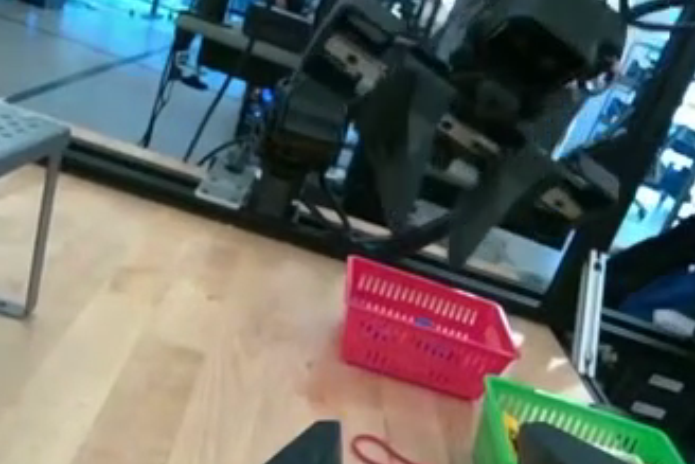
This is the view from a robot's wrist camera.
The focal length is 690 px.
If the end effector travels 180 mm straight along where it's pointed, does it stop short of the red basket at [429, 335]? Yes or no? Yes
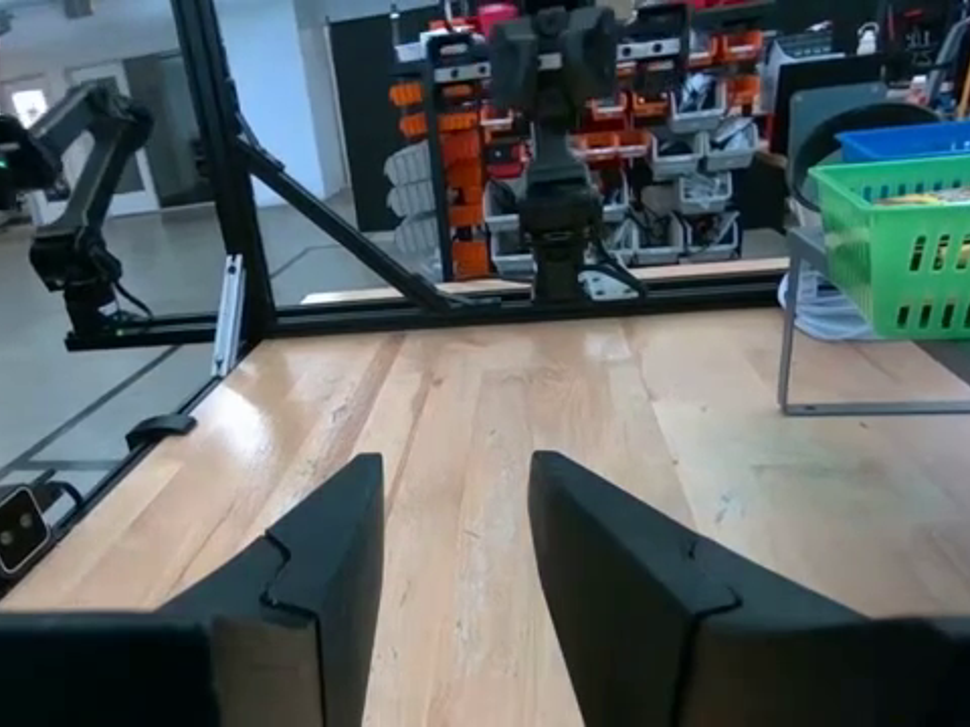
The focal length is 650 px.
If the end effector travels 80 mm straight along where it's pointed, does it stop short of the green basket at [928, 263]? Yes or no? Yes
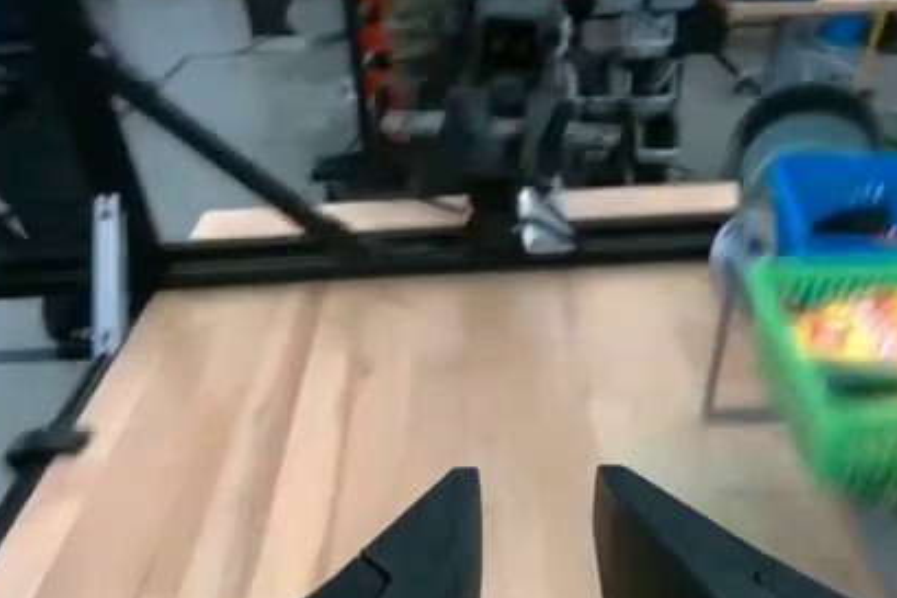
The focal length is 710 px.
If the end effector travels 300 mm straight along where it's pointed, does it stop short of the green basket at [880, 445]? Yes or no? No
